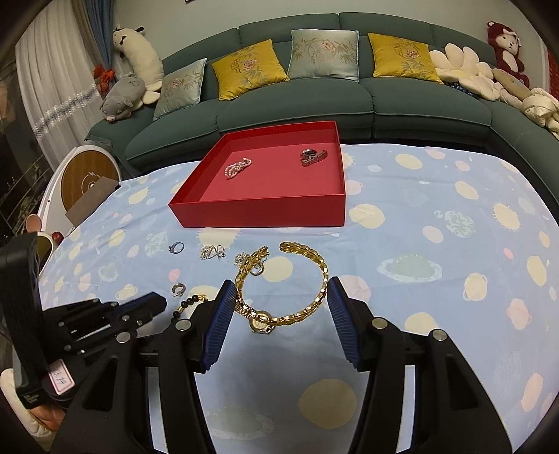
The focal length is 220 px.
Estimate depth: the spot at pixel (x=335, y=364). Tell me briefly. -> 15.0 cm, roughly.
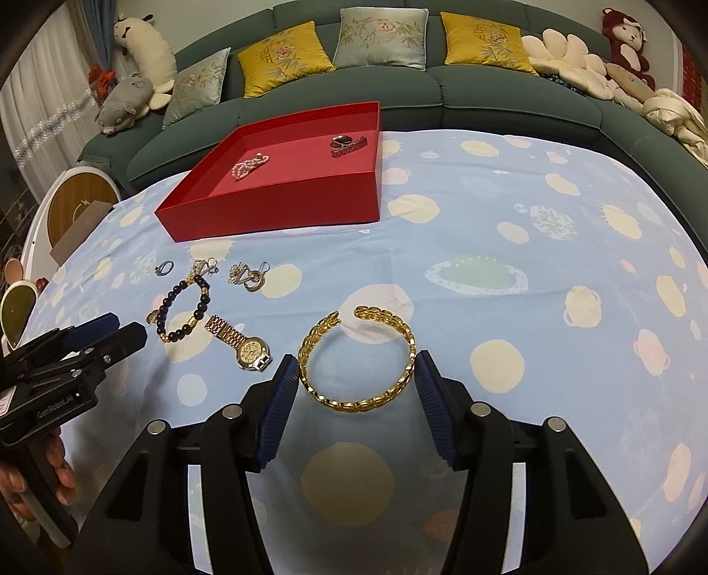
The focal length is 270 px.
Estimate depth: the spot at pixel (x=194, y=247). Tell me briefly. -> 25.3 cm, roughly.
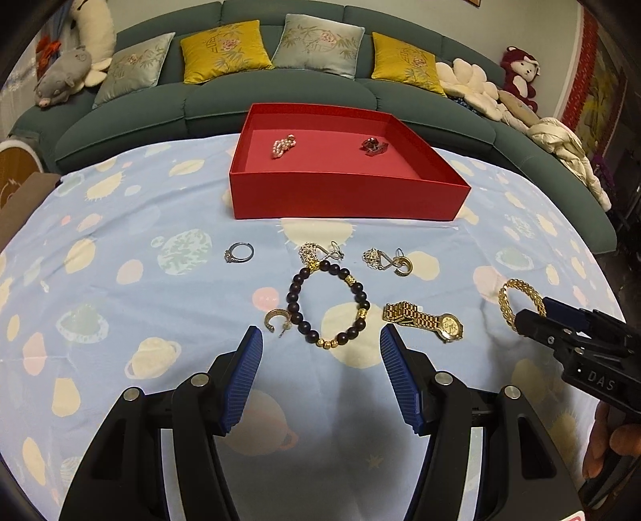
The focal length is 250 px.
Estimate depth: the spot at pixel (x=354, y=333). Tell me briefly. -> 15.8 cm, roughly.
